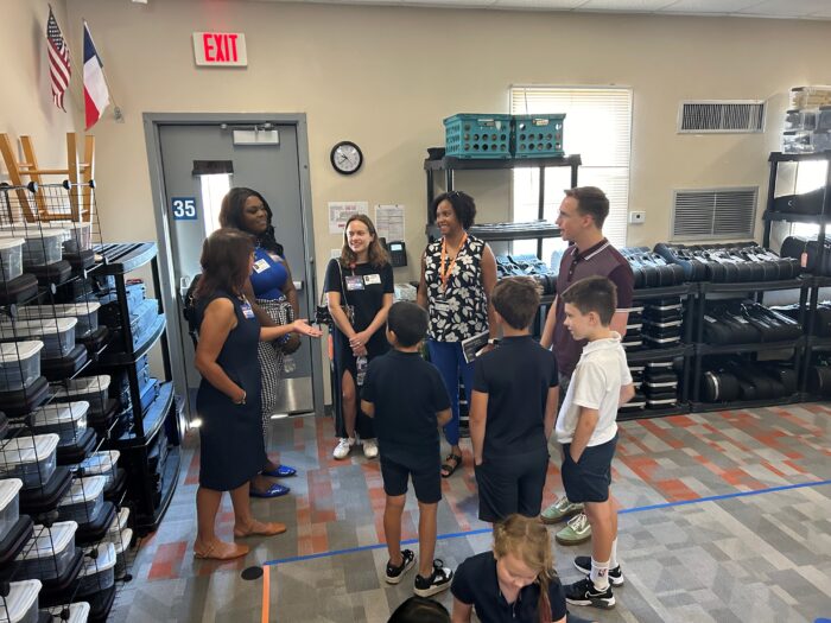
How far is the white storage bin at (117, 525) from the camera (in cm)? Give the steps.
Opposite edges: (128, 507), (112, 540)
Physical span ≈ 15.3 cm
Apparent span = √((128 − 112)² + (540 − 507)²) = 37 px
Focal length ≈ 590 px
Depth = focal length × physical span ÷ apparent span = 590 × 15.3 ÷ 37 = 244.0 cm
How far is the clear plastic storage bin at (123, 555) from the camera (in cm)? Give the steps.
Opposite edges: (125, 527), (119, 578)
Physical span ≈ 21.4 cm
Apparent span = √((125 − 119)² + (578 − 527)²) = 51 px
Depth = focal length × physical span ÷ apparent span = 590 × 21.4 ÷ 51 = 247.6 cm
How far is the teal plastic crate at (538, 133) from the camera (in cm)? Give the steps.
Opposite edges: (512, 137), (563, 137)
Physical span ≈ 33.0 cm
Apparent span = 563 − 512 = 51 px
Depth = focal length × physical span ÷ apparent span = 590 × 33.0 ÷ 51 = 381.8 cm
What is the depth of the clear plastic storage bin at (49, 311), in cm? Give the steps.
Opposite edges: (16, 319), (98, 314)
Physical span ≈ 31.1 cm
Apparent span = √((98 − 16)² + (319 − 314)²) = 82 px
Depth = focal length × physical span ÷ apparent span = 590 × 31.1 ÷ 82 = 223.8 cm
